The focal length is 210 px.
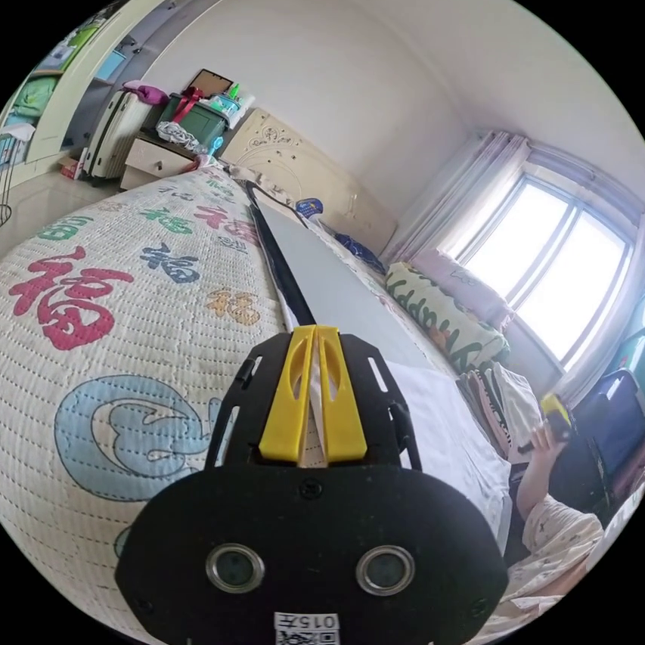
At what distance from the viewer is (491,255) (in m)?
2.184

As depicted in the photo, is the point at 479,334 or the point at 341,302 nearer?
the point at 341,302

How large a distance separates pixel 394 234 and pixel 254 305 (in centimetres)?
326.2

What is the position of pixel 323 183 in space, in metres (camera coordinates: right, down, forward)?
(0.017, -1.710, 2.290)

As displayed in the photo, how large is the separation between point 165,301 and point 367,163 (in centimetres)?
306.0

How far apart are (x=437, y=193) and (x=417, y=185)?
40.5 centimetres

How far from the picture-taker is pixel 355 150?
215.9 cm

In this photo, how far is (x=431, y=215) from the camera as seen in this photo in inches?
95.67

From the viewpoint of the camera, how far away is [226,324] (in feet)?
0.860

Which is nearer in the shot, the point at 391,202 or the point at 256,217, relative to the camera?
the point at 256,217

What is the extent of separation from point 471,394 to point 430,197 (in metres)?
2.838

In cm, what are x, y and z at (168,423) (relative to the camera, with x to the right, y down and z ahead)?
(-12.4, 8.1, 13.2)

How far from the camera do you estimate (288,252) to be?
26.08 inches

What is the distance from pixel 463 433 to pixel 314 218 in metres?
2.476

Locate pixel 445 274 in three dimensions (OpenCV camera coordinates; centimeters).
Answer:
(109.2, -42.8, 167.2)

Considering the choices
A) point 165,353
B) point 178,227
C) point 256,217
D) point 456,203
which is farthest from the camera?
point 456,203

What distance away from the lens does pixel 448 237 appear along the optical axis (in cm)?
215.4

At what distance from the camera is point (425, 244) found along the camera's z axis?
2407 mm

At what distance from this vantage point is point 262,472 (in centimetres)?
5.0

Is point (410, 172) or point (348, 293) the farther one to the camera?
point (410, 172)

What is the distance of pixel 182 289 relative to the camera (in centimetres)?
25.9

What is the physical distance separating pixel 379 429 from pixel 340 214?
116.05 inches

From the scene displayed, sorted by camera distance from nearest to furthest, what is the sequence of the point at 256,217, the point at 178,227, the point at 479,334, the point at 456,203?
the point at 178,227
the point at 256,217
the point at 479,334
the point at 456,203
